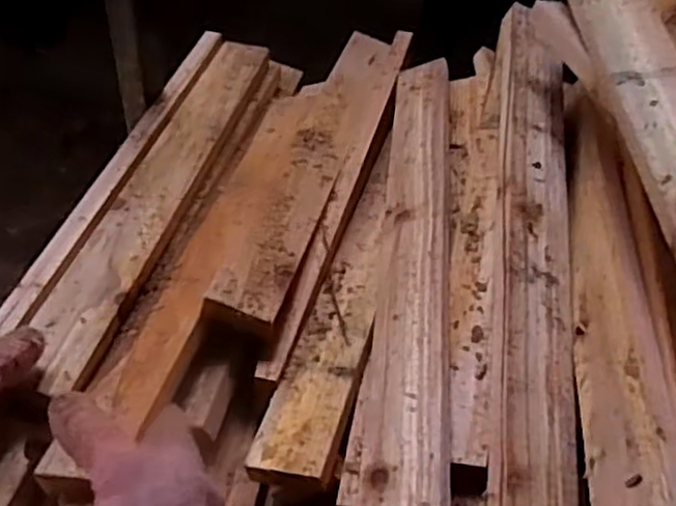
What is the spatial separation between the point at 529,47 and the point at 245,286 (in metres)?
0.361

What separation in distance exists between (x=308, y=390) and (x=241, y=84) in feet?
1.227

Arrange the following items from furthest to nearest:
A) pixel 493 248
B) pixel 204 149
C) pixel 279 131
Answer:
pixel 279 131
pixel 204 149
pixel 493 248

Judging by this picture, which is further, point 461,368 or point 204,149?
point 204,149

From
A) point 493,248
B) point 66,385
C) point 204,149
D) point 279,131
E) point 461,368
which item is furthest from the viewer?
point 279,131

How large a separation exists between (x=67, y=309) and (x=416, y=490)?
0.265m

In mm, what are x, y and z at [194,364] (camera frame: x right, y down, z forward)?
(-101, 78, 499)

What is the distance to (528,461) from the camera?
17.18 inches

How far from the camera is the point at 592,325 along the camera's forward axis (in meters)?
0.491

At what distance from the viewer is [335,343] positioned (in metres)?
0.527

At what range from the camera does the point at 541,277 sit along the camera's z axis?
0.521 metres

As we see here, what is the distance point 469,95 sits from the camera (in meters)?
0.732

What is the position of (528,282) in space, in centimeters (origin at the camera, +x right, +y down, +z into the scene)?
(13.4, 2.1, 51.2)

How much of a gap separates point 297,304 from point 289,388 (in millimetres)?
74

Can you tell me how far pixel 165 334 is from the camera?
1.630 feet

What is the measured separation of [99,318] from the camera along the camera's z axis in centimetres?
49.1

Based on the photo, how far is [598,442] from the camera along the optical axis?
1.412ft

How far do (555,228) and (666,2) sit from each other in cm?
28.5

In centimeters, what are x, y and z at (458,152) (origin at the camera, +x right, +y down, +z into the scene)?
(11.5, -9.5, 68.9)

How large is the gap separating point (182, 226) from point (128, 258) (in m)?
0.076

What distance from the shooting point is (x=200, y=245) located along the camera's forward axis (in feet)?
1.919

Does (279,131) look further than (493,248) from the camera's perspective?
Yes
